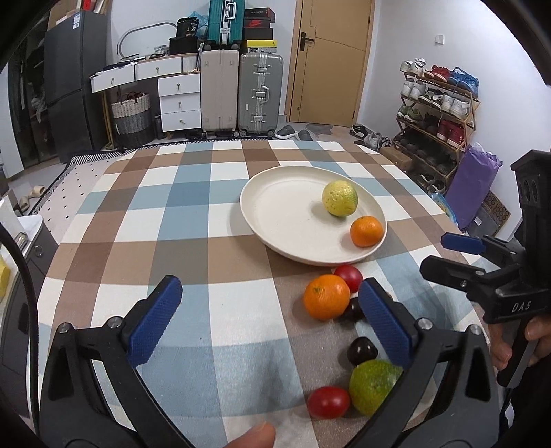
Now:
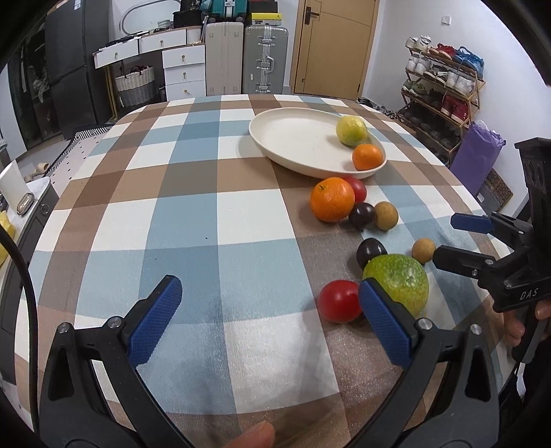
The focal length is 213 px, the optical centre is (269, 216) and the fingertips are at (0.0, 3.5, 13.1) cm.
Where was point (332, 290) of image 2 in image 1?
[321, 396]
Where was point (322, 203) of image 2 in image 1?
[316, 307]
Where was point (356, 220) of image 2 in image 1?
[349, 315]
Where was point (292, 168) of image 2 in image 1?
[286, 256]
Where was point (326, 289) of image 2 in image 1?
[315, 394]
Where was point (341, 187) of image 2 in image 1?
[336, 288]
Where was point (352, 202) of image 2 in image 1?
[346, 302]
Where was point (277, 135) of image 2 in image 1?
[271, 205]
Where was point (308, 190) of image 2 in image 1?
[303, 279]
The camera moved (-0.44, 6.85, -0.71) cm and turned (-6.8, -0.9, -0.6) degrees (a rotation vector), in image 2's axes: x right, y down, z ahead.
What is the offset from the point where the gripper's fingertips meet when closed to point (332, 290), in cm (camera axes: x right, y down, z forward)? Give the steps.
In image 1: (321, 396)
Lens distortion: too large to triangulate
Depth ≈ 12.3 cm
Right of the camera ≈ 3.9 cm
Down from the camera ≈ 4.6 cm
Offset = (right, down, depth) − fingertips = (3.9, 4.6, 12.3) − (0.0, 3.5, 13.1) = (3.9, 1.1, -0.8) cm
If I closed now, would that point be between the fingertips? maybe
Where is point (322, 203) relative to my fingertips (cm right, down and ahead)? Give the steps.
In image 1: (316, 307)
Lens distortion: too large to triangulate
Depth ≈ 18.2 cm
Right of the camera = (x − centre x) × depth ÷ focal length = (322 − 269) × 18.2 ÷ 213 = 4.5 cm
Down from the camera = (y − centre y) × depth ÷ focal length = (203 − 216) × 18.2 ÷ 213 = -1.1 cm
Offset = (right, down, depth) − fingertips = (4.5, -1.1, 18.2) − (0.0, 3.5, 13.1) = (4.5, -4.6, 5.1) cm
If I closed now, would that point be between the fingertips? no
